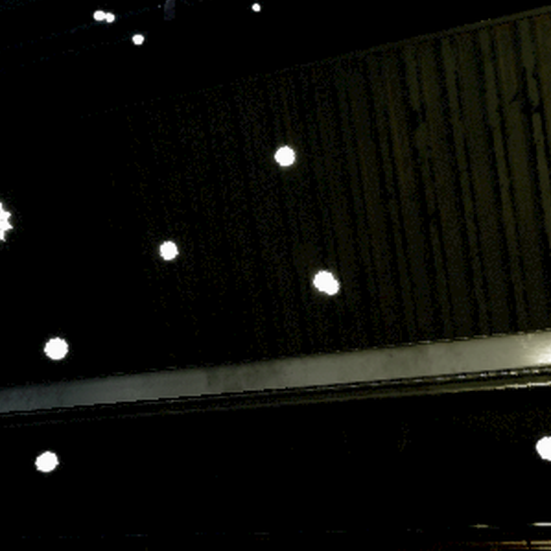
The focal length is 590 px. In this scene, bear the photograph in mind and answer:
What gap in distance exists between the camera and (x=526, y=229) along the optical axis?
4.57 meters

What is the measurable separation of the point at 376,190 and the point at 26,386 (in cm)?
382

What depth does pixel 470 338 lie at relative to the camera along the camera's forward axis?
4.69 metres

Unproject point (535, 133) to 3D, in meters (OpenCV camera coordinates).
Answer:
(1.94, -1.07, 4.44)

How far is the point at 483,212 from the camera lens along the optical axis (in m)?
4.63

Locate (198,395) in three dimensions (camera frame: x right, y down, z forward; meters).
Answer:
(-0.68, 1.05, 5.16)

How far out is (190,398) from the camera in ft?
17.0

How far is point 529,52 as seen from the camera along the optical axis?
4382mm

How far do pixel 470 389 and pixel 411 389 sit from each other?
44 cm

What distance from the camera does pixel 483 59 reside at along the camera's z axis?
4.46m

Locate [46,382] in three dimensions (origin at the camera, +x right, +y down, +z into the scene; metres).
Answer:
(-2.22, 1.03, 5.69)

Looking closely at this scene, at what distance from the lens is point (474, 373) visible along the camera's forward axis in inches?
180

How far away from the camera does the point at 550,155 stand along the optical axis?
4.45 metres

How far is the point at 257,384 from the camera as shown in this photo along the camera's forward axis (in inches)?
199
